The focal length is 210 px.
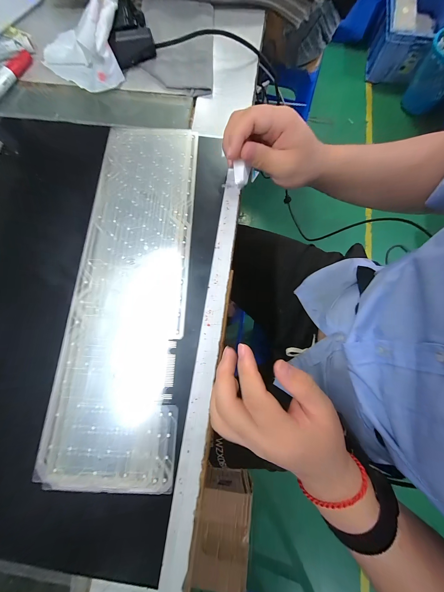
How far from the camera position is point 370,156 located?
26.4cm

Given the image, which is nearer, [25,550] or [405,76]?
[25,550]

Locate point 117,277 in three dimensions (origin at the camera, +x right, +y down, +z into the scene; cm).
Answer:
(-12.0, -2.1, 24.0)

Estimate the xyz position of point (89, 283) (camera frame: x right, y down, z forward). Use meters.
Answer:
(-0.152, -0.014, 0.238)

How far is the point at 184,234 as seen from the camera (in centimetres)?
24.9

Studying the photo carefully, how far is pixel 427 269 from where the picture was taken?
0.22 meters

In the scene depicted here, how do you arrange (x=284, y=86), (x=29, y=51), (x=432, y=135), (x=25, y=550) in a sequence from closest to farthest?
(x=25, y=550), (x=432, y=135), (x=29, y=51), (x=284, y=86)

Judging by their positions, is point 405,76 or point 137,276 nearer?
point 137,276

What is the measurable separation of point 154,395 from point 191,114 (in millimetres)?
376

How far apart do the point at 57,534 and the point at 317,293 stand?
0.47 m

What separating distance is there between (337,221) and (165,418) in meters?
0.56

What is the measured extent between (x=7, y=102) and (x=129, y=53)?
198 millimetres

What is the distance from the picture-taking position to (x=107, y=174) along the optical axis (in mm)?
272

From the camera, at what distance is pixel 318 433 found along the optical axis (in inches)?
6.39

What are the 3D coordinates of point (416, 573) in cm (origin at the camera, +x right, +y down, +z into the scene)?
(17.0, 24.2, 18.2)

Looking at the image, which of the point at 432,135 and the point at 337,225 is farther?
the point at 337,225

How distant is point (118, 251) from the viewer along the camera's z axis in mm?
246

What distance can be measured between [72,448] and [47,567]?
0.10 metres

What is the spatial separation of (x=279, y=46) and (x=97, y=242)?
1.00m

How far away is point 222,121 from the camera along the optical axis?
0.962 ft

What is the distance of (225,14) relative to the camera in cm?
34.3

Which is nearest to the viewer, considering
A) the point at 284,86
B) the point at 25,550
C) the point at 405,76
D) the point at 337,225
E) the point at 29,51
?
the point at 25,550

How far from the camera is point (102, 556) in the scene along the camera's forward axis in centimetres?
19.7
